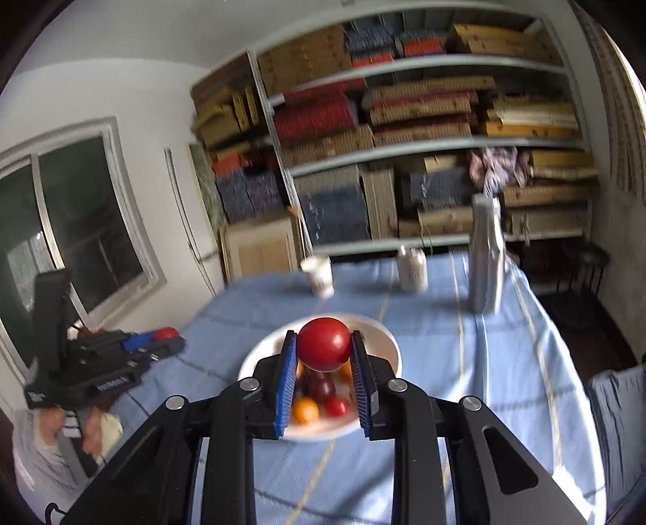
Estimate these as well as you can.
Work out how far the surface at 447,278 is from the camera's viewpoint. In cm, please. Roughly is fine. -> Estimated at 54 cm.
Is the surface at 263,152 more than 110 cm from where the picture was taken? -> yes
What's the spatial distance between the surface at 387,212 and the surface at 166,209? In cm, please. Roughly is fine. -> Around 138 cm.
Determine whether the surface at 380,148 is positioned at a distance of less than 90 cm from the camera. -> no
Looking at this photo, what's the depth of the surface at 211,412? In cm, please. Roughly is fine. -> It's 7 cm away.
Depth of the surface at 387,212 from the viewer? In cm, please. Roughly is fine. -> The surface at 387,212 sits about 137 cm away.
